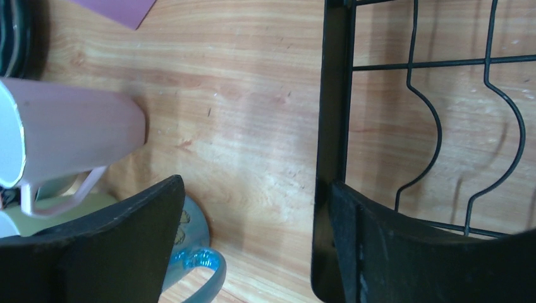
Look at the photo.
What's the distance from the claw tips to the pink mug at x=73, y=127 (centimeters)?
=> The fingertips are 16.5 cm from the pink mug at x=73, y=127.
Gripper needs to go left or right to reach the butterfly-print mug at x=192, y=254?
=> Looks like left.
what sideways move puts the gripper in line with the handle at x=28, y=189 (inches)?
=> It's 7.5 in to the left.
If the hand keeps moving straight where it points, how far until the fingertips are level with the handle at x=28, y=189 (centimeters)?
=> Roughly 3.4 cm.
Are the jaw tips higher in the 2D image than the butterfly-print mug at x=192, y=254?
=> Yes.
